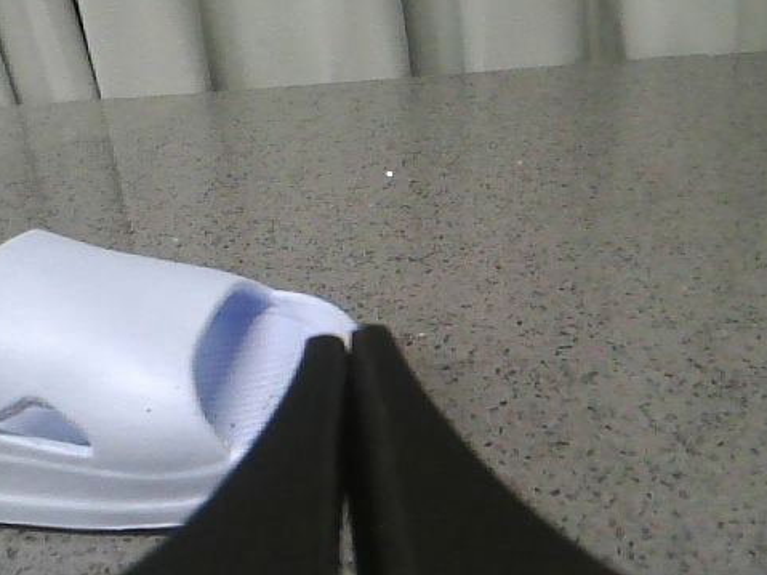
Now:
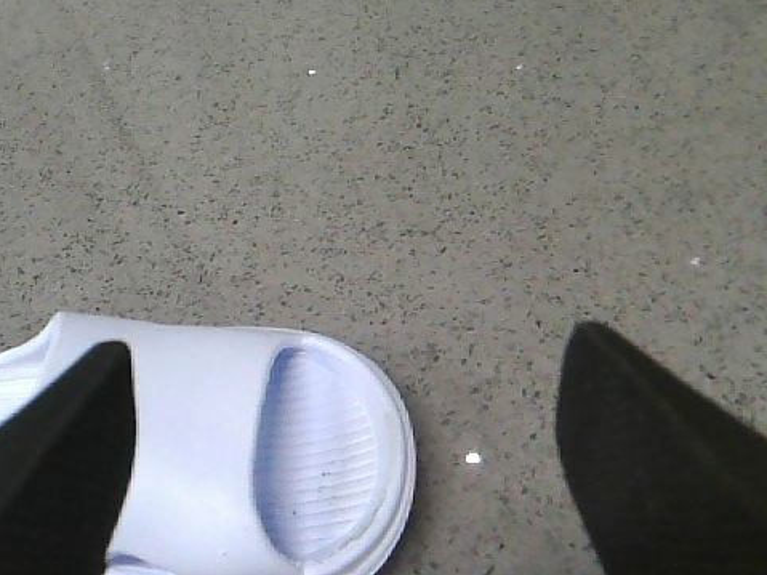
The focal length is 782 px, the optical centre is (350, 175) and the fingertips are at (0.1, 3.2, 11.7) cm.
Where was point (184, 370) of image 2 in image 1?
[135, 283]
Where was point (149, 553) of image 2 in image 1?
[68, 404]
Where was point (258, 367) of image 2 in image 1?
[214, 290]
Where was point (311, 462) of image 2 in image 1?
[261, 389]
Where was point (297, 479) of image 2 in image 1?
[244, 402]
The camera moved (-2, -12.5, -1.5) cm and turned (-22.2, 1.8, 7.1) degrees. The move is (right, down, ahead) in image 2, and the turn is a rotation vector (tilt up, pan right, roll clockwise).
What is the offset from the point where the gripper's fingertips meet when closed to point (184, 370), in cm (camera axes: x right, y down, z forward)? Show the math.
In image 1: (135, 283)
Lens distortion: small
Corrected for the turn = (135, 283) rotated by (22.2, -1.8, -7.1) degrees = (101, 4)
Parallax in y = 4 − 370 = -366 px
Pixels from centre = 4 − 175 = -171 px
Depth = (focal length × move down − pixels from centre × move ahead) ÷ parallax = (782 × (-12.5) − (-171) × (-1.5)) ÷ (-366) = (-9775 − 256.5) ÷ (-366) = -10031.5 ÷ (-366) = 27.4 cm
Right of the camera = (x − centre x) × depth ÷ focal length = (184 − 350) × 27.4 ÷ 782 = -5.8 cm
Down from the camera = (y − centre y) × depth ÷ focal length = (370 − 175) × 27.4 ÷ 782 = 6.8 cm
From the fingertips = (right, down, depth) − fingertips = (-5.8, 6.8, 27.4) − (0.1, 3.2, 11.7) = (-5.9, 3.6, 15.7) cm
Between the fingers? no
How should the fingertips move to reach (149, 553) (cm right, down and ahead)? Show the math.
In image 1: (68, 404)
Lens distortion: small
Corrected for the turn = (68, 404) rotated by (22.2, -1.8, -7.1) degrees = (64, 129)
Parallax in y = 129 − 553 = -424 px
Pixels from centre = 129 − 175 = -46 px
Depth = (focal length × move down − pixels from centre × move ahead) ÷ parallax = (782 × (-12.5) − (-46) × (-1.5)) ÷ (-424) = (-9775 − 69) ÷ (-424) = -9844 ÷ (-424) = 23.2 cm
Right of the camera = (x − centre x) × depth ÷ focal length = (149 − 350) × 23.2 ÷ 782 = -6.0 cm
Down from the camera = (y − centre y) × depth ÷ focal length = (553 − 175) × 23.2 ÷ 782 = 11.2 cm
From the fingertips = (right, down, depth) − fingertips = (-6.0, 11.2, 23.2) − (0.1, 3.2, 11.7) = (-6.1, 8.0, 11.5) cm
Between the fingers? no
